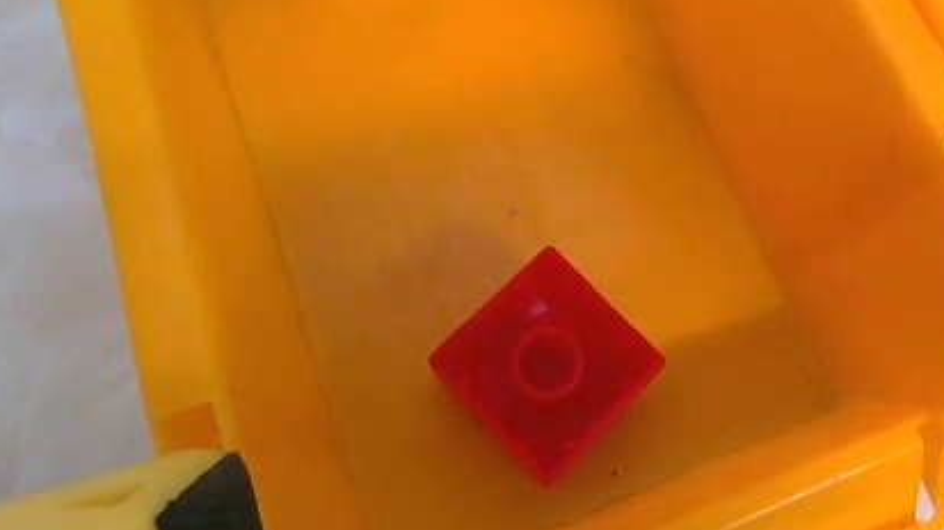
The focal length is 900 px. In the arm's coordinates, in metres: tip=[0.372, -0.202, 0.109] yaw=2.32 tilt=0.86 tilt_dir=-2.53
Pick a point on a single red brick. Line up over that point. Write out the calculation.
Single red brick: at (547, 362)
Where the gripper would land: (523, 522)
Offset right in the image ≈ 0.001 m
Offset up in the image ≈ 0.028 m
Image right, in the arm's axes = (cos(yaw), sin(yaw)) = (cos(2.32), sin(2.32)) = (-0.681, 0.732)
Image up, in the arm's axes = (-sin(yaw), cos(yaw)) = (-0.732, -0.681)
Move = offset right × image right + offset up × image up = 0.001 × (-0.681, 0.732) + 0.028 × (-0.732, -0.681) = (-0.021, -0.018) m
Target = tip + move = (0.372, -0.202) + (-0.021, -0.018) = (0.351, -0.220) m
Length of the move = √((-0.021)² + (-0.018)²) = 0.028 m
Lined up before moving (within 0.02 m)? 0.028 ≥ 0.02, so no
